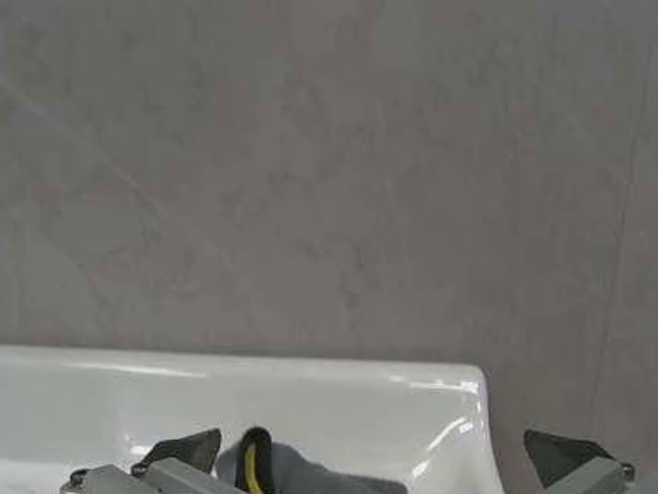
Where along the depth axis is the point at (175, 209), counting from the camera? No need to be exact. Approximately 0.38 m
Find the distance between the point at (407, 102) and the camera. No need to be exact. Approximately 0.36 m
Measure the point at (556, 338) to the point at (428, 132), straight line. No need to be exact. Approximately 0.15 m
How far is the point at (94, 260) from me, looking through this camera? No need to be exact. Approximately 0.39 m
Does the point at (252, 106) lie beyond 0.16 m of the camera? Yes
